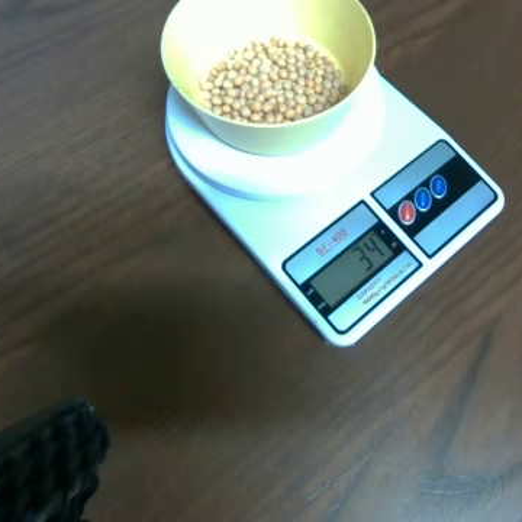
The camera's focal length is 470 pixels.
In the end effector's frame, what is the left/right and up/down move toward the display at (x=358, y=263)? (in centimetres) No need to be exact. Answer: 2 centimetres right / 5 centimetres down.
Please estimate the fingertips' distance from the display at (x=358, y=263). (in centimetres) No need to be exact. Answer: Roughly 19 centimetres.
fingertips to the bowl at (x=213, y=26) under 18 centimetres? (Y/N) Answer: N
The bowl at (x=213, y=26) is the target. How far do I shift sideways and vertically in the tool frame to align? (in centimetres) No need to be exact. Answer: Move 7 centimetres left and 8 centimetres up.
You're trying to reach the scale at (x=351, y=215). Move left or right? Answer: Right!
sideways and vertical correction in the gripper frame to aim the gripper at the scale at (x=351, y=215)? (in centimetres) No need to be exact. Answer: 1 centimetre right / 3 centimetres down.
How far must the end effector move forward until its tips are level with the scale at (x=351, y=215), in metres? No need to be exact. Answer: Approximately 0.20 metres.
